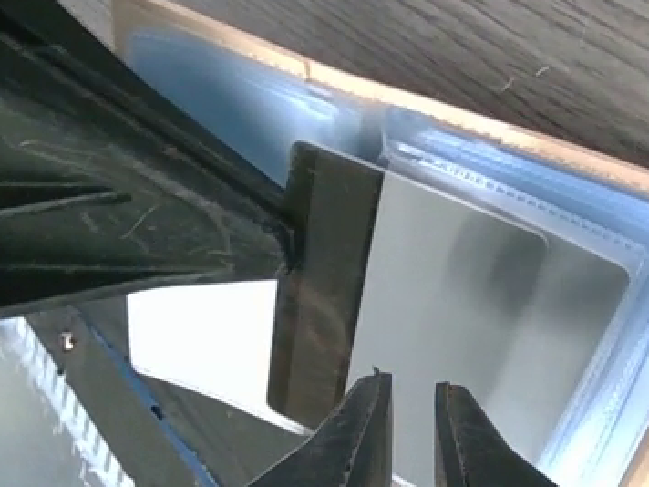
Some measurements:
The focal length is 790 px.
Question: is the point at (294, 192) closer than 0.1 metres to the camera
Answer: No.

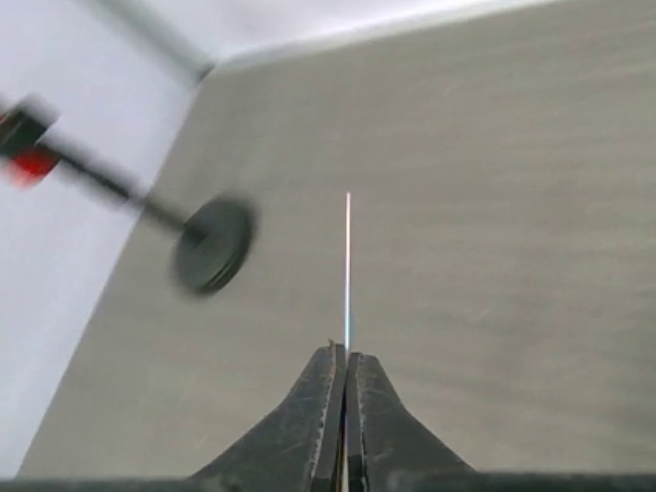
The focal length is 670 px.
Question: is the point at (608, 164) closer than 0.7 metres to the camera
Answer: Yes.

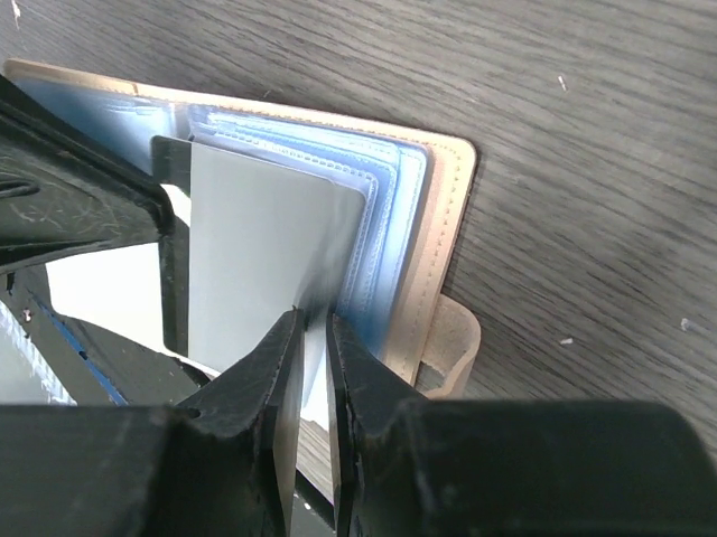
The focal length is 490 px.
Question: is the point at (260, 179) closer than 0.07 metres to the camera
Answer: No.

